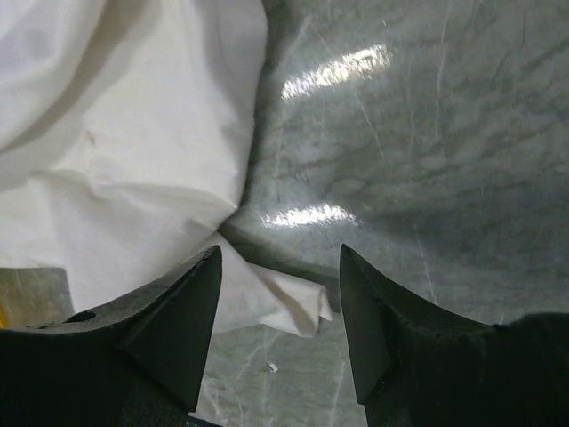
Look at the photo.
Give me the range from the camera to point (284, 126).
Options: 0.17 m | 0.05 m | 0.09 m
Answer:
0.17 m
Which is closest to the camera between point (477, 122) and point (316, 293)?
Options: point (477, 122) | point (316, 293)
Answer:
point (477, 122)
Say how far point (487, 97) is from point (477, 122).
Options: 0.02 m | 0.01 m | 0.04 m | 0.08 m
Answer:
0.01 m
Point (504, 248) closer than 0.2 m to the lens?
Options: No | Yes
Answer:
Yes
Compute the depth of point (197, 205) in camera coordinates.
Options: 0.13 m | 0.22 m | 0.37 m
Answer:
0.22 m
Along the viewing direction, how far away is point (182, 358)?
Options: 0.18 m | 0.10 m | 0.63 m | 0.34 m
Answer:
0.10 m
